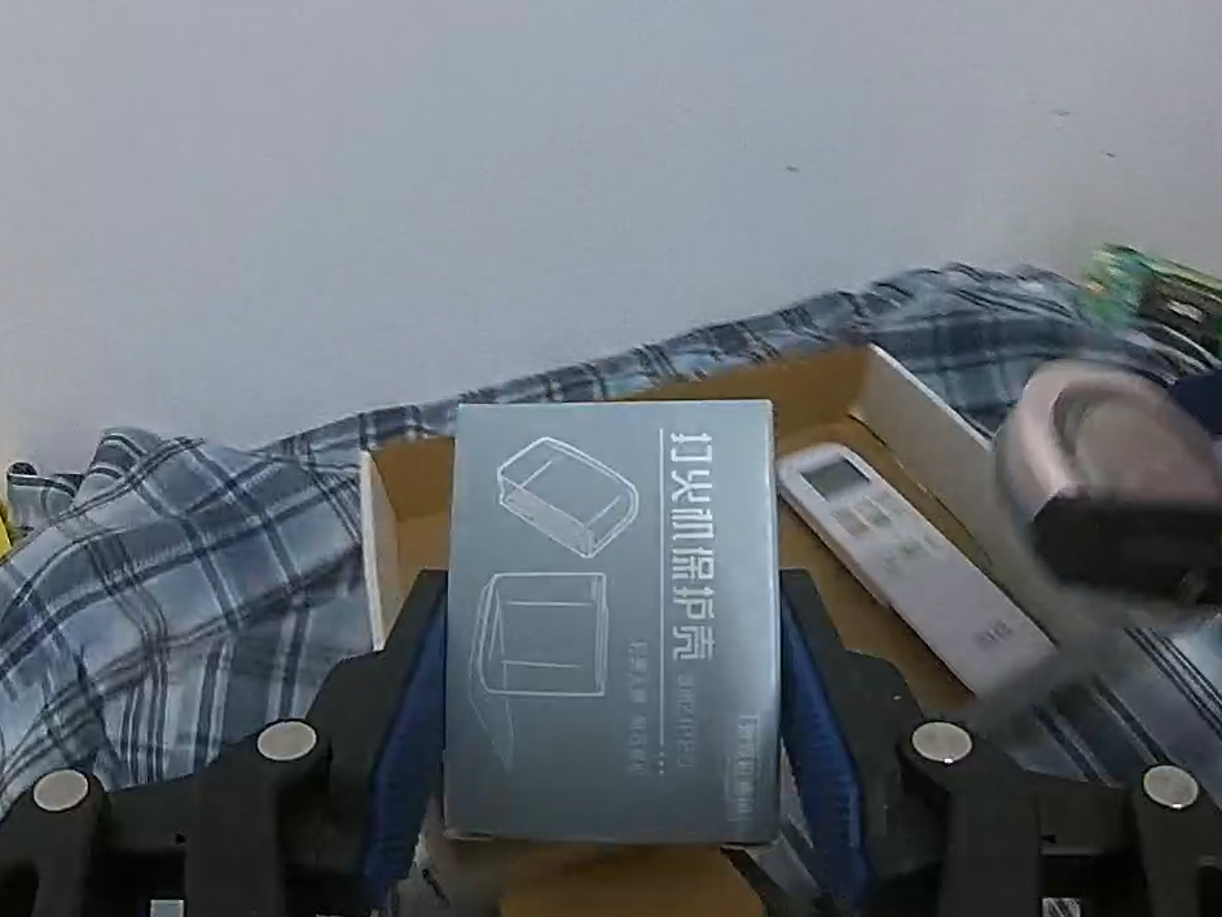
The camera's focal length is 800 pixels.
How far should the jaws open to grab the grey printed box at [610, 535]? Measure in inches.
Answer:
1.7 inches.
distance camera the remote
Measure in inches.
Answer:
12.5 inches.
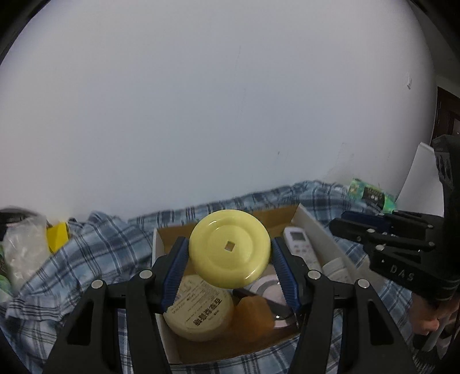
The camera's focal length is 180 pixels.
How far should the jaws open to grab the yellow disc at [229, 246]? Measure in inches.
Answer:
2.1 inches.
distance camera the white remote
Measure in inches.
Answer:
10.0 inches.
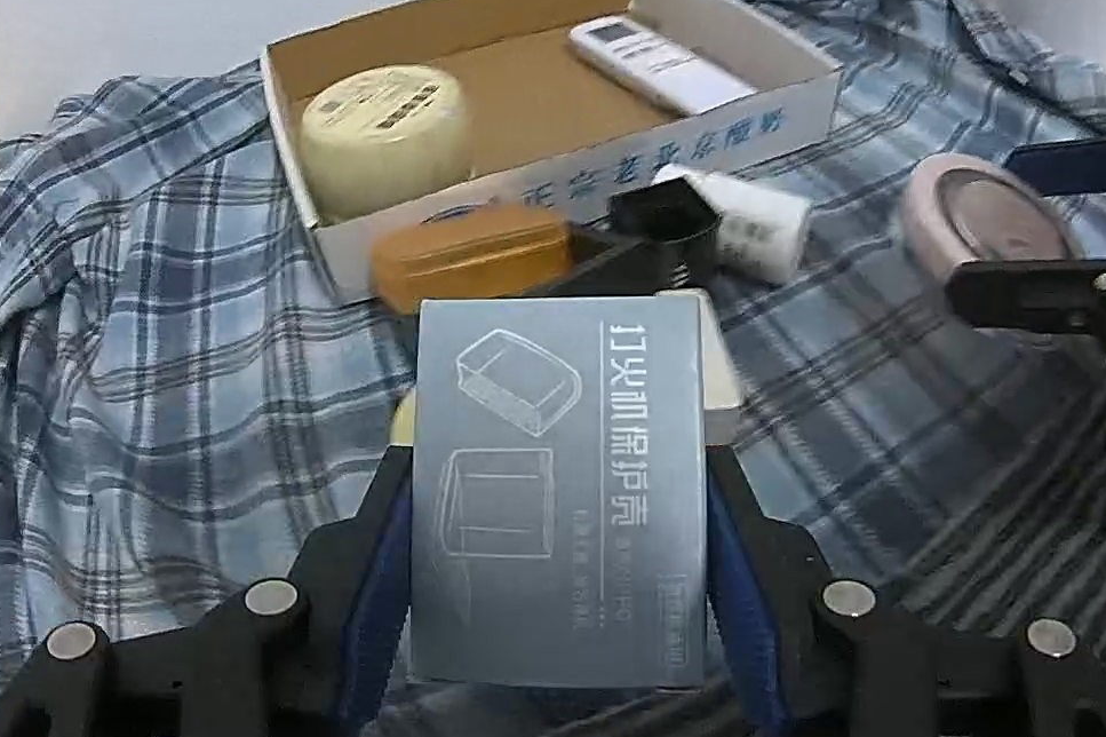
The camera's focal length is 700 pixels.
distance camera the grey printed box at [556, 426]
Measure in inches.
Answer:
4.0 inches.
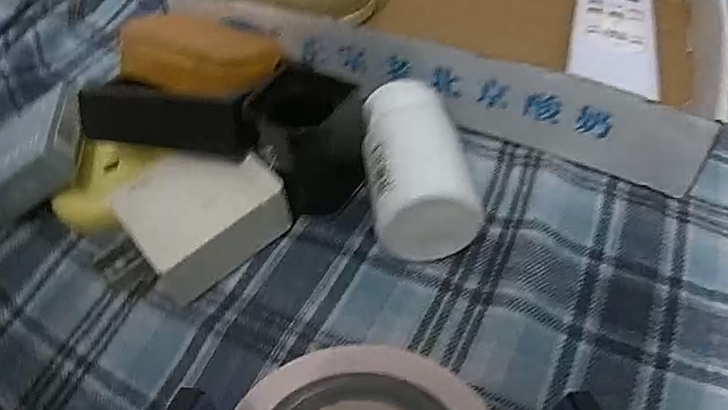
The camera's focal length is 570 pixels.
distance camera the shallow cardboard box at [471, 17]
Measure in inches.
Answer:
10.5 inches.
